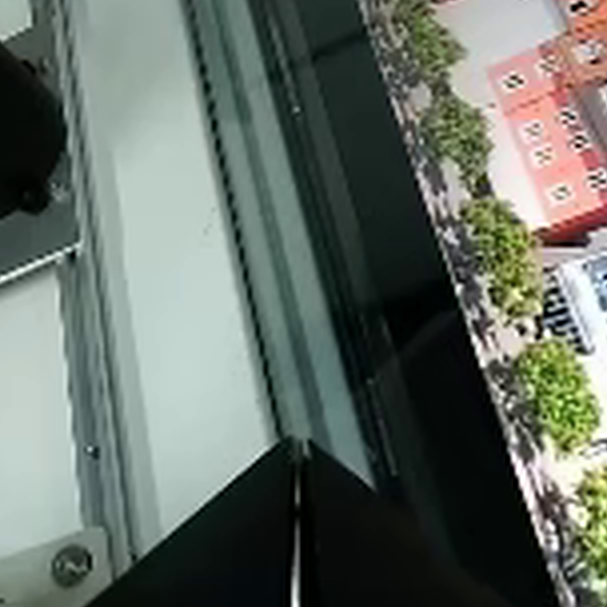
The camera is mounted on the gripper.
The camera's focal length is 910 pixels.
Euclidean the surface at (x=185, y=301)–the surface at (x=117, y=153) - 5.1 inches
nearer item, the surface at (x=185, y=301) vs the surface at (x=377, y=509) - the surface at (x=377, y=509)
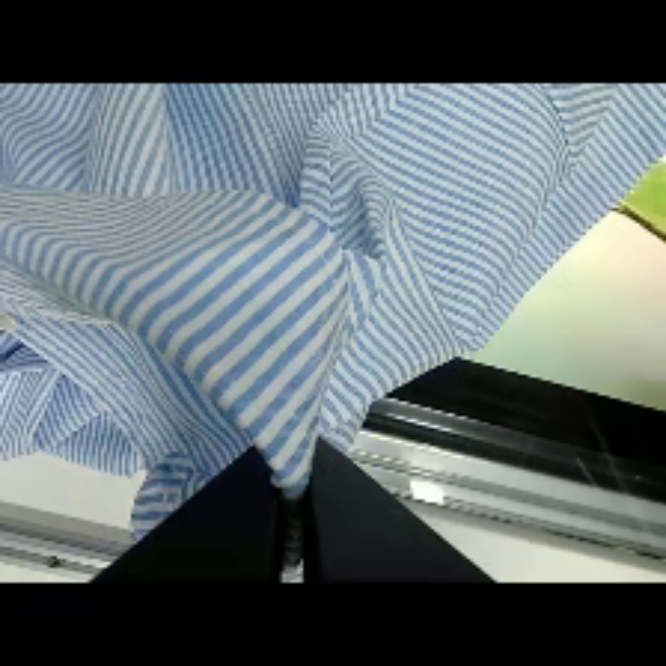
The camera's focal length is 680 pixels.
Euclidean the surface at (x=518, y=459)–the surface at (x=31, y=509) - 12.9 inches
